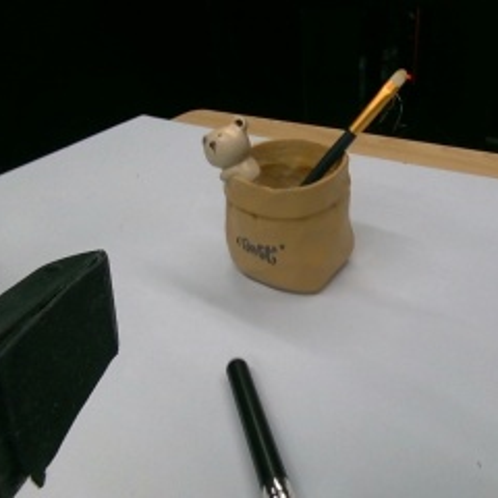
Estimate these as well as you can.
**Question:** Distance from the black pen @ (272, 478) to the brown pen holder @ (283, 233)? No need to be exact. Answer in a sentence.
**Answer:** The Euclidean distance from the brown pen holder @ (283, 233) to the black pen @ (272, 478) measures 13cm.

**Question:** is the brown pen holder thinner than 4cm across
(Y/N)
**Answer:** N

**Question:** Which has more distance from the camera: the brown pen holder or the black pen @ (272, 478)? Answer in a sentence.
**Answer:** In terms of distance to the camera, between the black pen @ (272, 478) and the brown pen holder the larger belongs to the brown pen holder.

